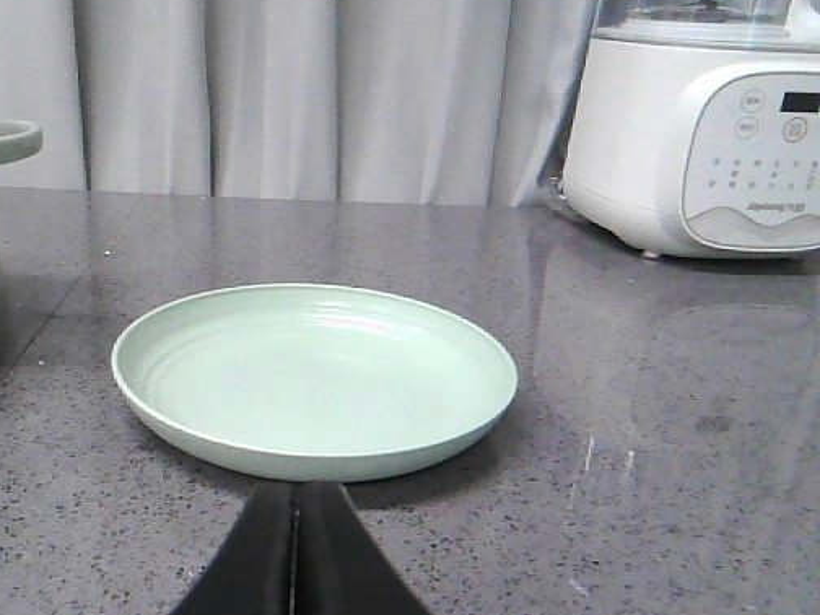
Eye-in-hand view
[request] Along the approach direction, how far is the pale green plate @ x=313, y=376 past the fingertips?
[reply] 28.9cm.
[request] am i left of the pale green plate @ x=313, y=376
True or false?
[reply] True.
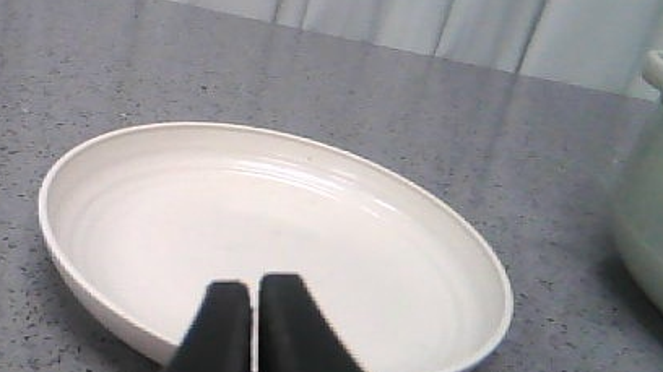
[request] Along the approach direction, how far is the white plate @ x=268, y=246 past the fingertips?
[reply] 21.5cm.
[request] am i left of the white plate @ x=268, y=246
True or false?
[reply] True.
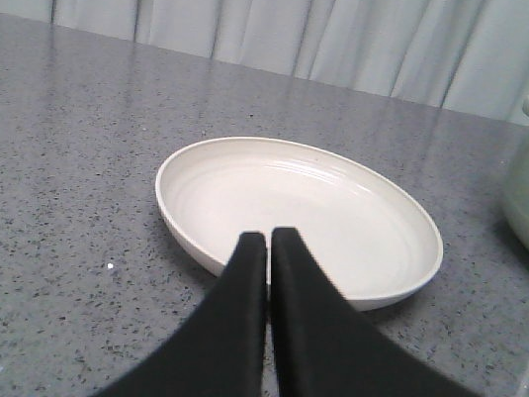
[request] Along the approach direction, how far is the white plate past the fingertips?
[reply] 22.0cm.
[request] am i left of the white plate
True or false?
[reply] True.
